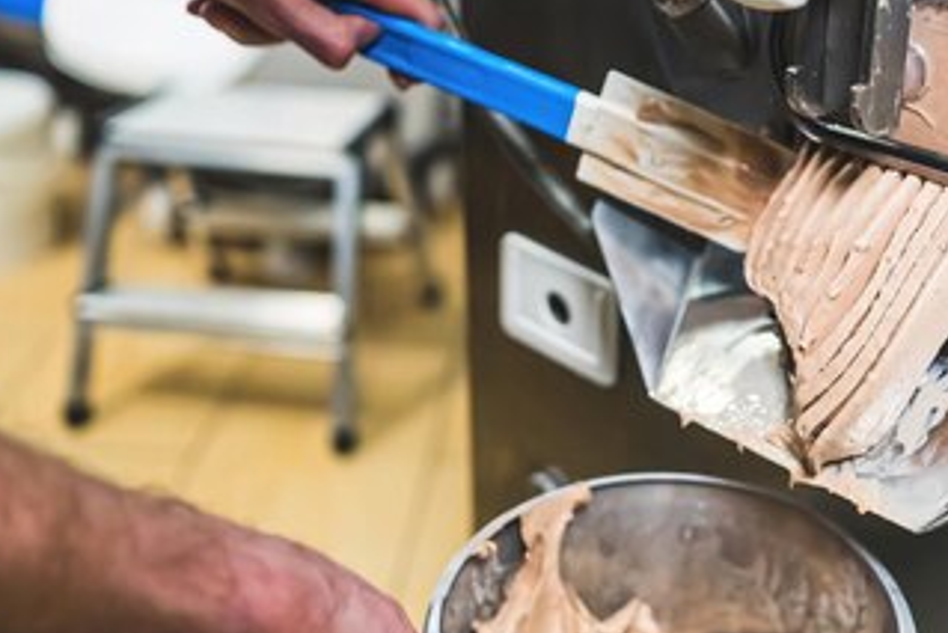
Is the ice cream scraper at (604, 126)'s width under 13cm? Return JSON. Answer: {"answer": true}
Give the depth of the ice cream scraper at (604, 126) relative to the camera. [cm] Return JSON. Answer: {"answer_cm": 89.9}
